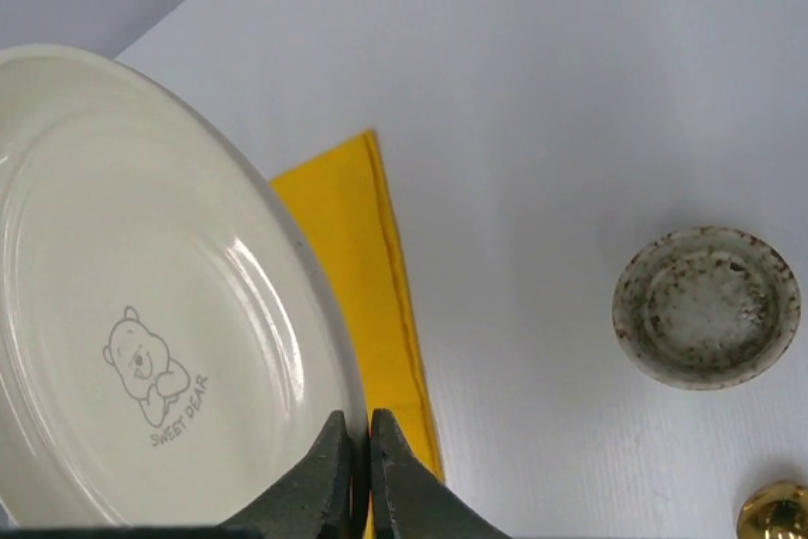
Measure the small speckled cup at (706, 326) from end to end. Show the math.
Physical size ≈ 6.9 cm
Opposite edges: (706, 227), (706, 388)
Apparent size = 388 − 227 = 161 px
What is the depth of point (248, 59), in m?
0.44
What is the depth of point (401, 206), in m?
0.37
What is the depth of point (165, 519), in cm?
20.4
